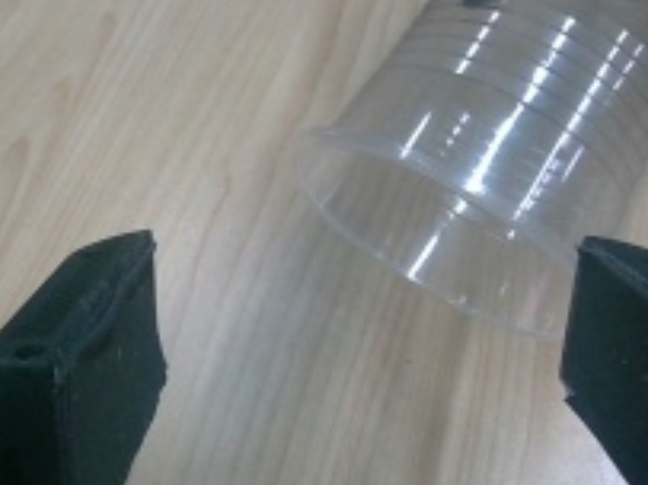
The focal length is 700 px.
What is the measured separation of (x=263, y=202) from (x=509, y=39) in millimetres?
136

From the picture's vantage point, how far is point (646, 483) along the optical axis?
85 mm

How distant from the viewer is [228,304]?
0.231 metres

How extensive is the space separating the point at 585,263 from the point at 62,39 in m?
0.295

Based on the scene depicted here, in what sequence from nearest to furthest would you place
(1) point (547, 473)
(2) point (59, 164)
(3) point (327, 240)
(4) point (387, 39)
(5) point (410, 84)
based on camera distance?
(5) point (410, 84), (1) point (547, 473), (3) point (327, 240), (2) point (59, 164), (4) point (387, 39)

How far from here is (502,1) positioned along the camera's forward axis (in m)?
0.140

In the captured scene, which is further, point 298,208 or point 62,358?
point 298,208

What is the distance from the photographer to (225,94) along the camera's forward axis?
29.3 centimetres

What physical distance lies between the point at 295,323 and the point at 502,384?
0.067 metres

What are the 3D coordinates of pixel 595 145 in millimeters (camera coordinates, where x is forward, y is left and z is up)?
(131, -50, 18)

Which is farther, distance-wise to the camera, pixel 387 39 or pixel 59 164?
pixel 387 39

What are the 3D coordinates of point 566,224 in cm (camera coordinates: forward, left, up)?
(12.5, -4.3, 0.3)

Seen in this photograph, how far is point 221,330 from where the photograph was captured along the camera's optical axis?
0.225 meters

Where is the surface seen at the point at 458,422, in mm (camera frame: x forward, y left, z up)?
(201, -39, -52)

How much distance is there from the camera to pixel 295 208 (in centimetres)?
25.3

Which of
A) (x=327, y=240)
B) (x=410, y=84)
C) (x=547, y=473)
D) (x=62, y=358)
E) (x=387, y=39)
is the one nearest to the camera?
(x=62, y=358)

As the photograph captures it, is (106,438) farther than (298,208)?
No

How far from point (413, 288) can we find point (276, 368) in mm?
52

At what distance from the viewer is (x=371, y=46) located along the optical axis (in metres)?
0.303

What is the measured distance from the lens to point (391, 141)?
0.126 metres

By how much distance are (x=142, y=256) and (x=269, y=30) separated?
24.1 cm

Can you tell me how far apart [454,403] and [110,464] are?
0.458 ft

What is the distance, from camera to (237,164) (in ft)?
0.880
